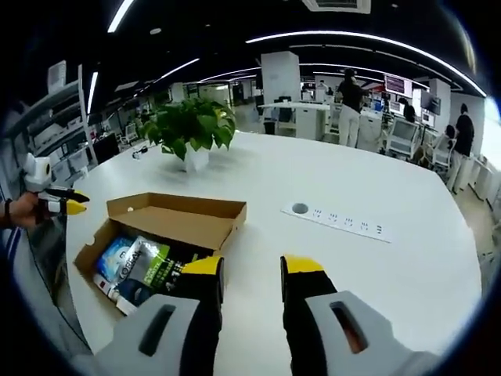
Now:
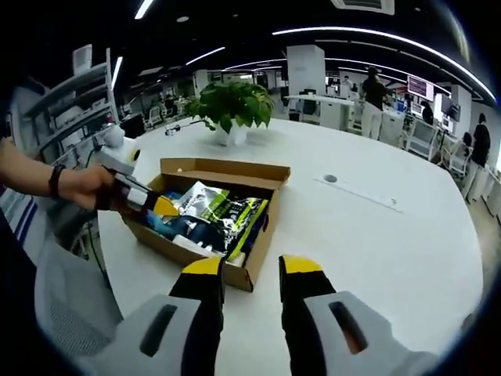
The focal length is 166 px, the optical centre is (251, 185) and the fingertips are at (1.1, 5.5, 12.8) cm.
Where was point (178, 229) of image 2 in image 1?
[125, 294]
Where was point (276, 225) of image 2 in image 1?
[229, 279]
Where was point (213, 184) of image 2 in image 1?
[154, 238]
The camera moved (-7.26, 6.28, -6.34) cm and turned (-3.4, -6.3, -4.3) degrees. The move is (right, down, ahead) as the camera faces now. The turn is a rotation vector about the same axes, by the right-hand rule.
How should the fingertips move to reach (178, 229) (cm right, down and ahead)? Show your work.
Match in image 1: (125, 294)
Lens distortion: too large to triangulate
Estimated depth ≈ 25.6 cm
Right of the camera ≈ -12.4 cm
Down from the camera ≈ 7.5 cm
From the fingertips = (right, down, depth) - fingertips = (-12.4, 7.5, 25.6) - (1.1, 5.5, 12.8) = (-13.5, 2.0, 12.8) cm
Between the fingers? no
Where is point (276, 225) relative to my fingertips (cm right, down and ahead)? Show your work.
Match in image 1: (229, 279)
Lens distortion: too large to triangulate
Estimated depth ≈ 33.1 cm
Right of the camera ≈ 5.2 cm
Down from the camera ≈ 8.2 cm
From the fingertips = (right, down, depth) - fingertips = (5.2, 8.2, 33.1) - (1.1, 5.5, 12.8) = (4.1, 2.7, 20.3) cm
Between the fingers? no
